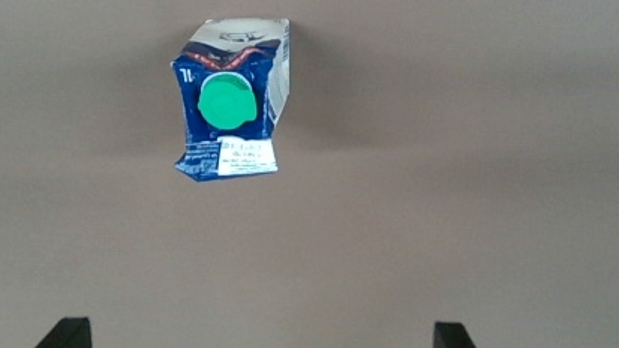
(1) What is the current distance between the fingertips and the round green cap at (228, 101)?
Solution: 19.3 centimeters
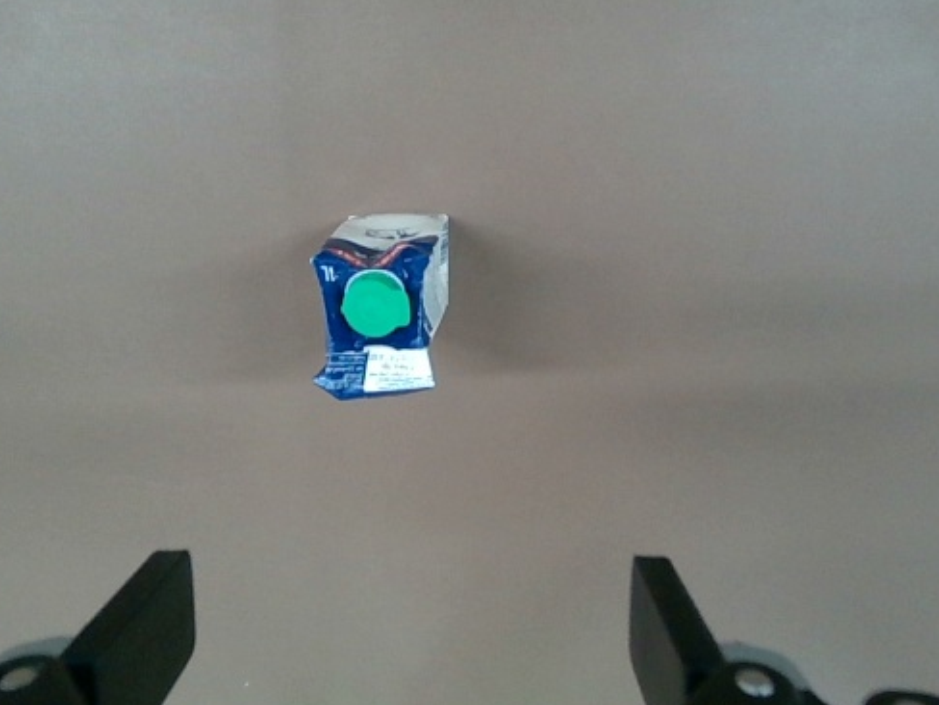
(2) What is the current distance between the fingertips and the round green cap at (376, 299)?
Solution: 21.9 centimeters
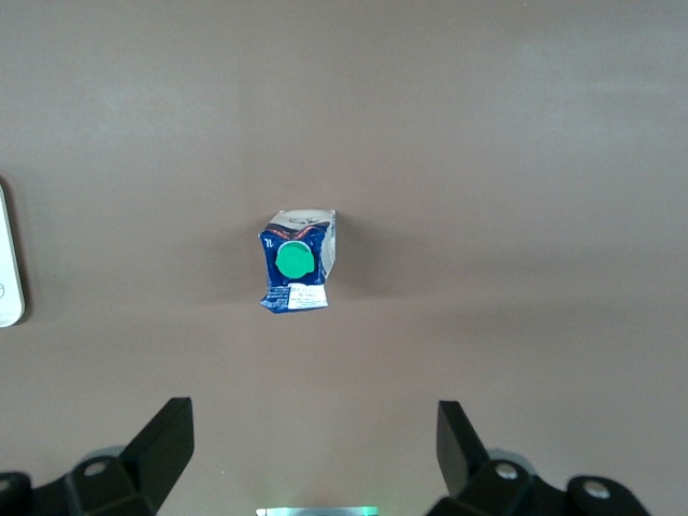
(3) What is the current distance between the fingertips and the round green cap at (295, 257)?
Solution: 21.9 centimeters
